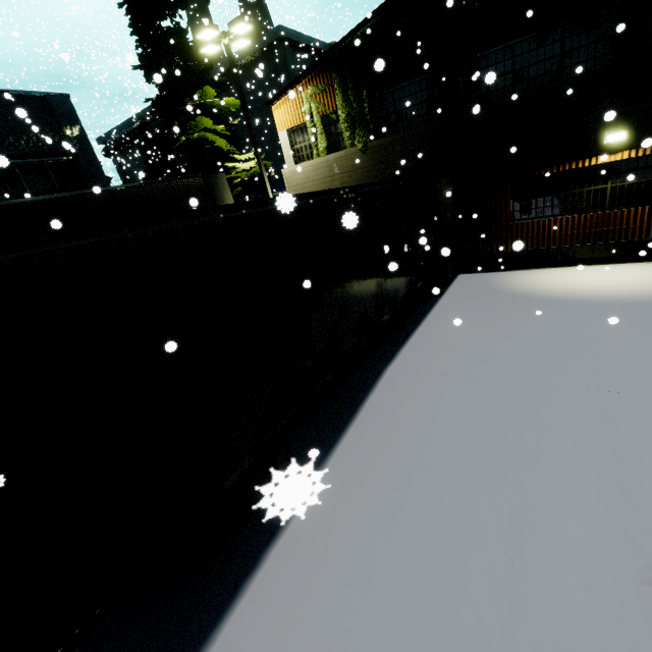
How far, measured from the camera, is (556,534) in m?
3.55

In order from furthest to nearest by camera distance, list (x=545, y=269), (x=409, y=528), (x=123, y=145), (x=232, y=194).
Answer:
(x=123, y=145) → (x=232, y=194) → (x=545, y=269) → (x=409, y=528)

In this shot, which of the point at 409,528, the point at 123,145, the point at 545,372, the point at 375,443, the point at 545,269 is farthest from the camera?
the point at 123,145

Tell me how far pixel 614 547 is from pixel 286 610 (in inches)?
136

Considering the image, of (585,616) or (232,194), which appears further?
(232,194)

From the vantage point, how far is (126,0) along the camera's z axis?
43.1ft

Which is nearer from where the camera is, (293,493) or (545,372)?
(293,493)

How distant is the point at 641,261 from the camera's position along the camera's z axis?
35.6 ft

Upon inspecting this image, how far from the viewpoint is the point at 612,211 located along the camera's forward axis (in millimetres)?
10516

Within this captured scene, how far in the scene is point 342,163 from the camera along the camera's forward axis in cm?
1391

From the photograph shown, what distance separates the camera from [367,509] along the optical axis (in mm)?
4305

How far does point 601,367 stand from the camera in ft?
19.1

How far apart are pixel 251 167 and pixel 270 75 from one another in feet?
65.6

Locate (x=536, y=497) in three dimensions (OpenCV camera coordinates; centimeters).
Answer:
(254, 207, 394)

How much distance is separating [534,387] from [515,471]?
190 centimetres

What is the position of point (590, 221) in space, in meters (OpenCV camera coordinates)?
(8.84, -3.49, 10.91)

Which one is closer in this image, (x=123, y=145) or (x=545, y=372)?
(x=545, y=372)

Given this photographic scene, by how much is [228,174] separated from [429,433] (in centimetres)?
1446

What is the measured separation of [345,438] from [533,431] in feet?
9.35

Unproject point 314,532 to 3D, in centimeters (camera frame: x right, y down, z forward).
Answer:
(-15, 266, 420)

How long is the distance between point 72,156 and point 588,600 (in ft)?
70.8

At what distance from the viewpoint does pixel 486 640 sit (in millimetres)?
2908

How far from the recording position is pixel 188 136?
14344 millimetres
